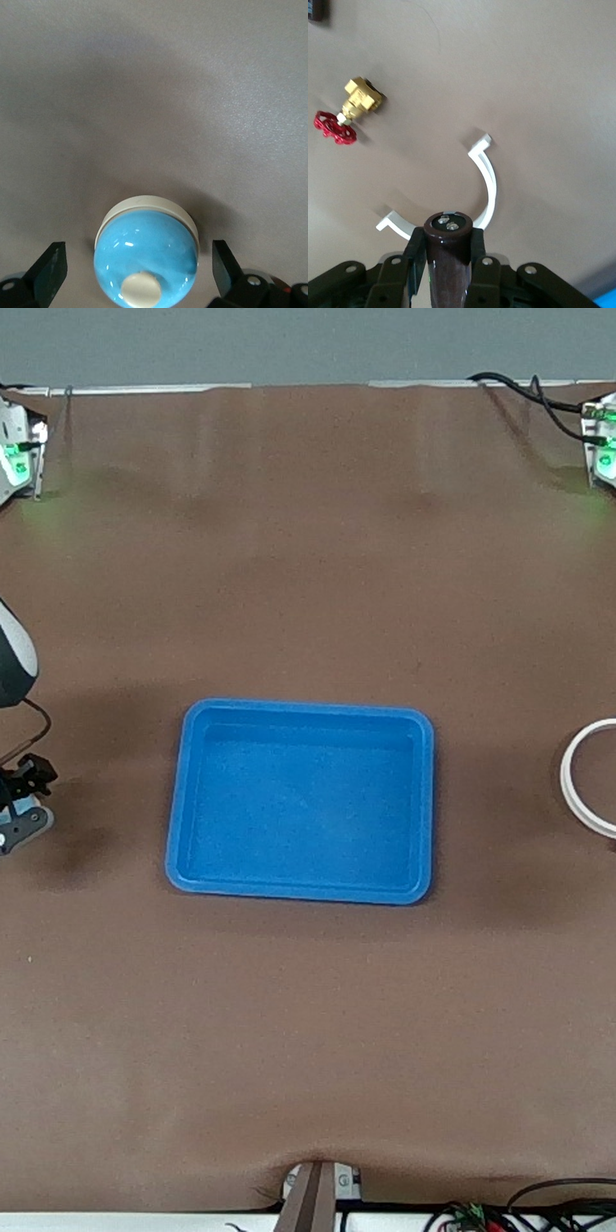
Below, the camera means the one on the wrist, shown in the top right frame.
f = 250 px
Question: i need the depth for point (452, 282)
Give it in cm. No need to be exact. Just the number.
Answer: 15

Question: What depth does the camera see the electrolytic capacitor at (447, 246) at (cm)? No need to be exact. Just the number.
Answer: 14

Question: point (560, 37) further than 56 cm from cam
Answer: nope

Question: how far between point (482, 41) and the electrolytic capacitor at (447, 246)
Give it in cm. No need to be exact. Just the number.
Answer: 20

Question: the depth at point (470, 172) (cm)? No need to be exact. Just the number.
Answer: 31

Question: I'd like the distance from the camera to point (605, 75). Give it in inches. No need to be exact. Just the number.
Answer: 10

